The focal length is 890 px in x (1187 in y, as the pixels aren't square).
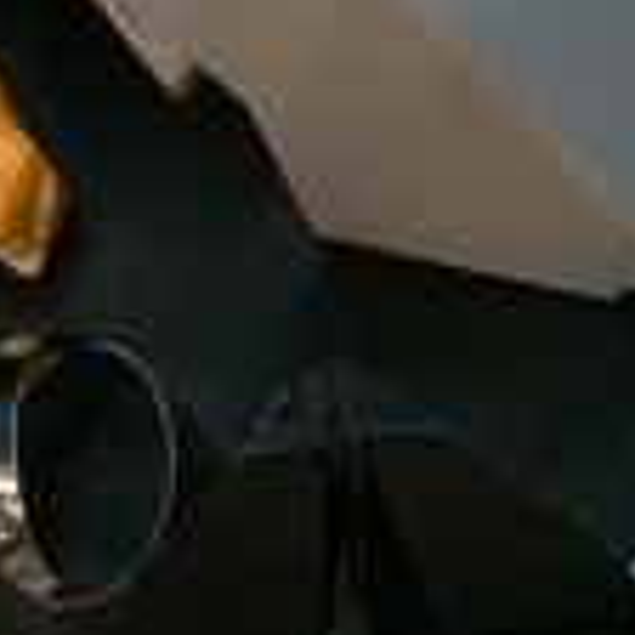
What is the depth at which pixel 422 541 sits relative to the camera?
0.301 feet

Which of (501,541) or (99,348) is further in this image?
(99,348)

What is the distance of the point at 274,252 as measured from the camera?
0.272m

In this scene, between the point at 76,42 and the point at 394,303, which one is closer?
the point at 394,303

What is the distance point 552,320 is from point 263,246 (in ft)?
0.287

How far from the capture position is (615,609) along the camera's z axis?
0.078 metres

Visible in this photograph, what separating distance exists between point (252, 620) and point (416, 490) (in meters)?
0.029

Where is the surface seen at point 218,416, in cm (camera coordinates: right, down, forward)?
(-2.9, 2.2, 26.3)

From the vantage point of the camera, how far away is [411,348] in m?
0.252

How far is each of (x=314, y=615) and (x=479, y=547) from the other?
1.8cm

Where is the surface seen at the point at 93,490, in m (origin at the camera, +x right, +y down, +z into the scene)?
(-0.067, 0.039, 0.265)

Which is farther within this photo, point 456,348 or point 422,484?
point 456,348

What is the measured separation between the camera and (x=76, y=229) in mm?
295

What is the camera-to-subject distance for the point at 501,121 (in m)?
0.191

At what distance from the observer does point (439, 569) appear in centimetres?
8.7

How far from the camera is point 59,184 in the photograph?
28.6cm
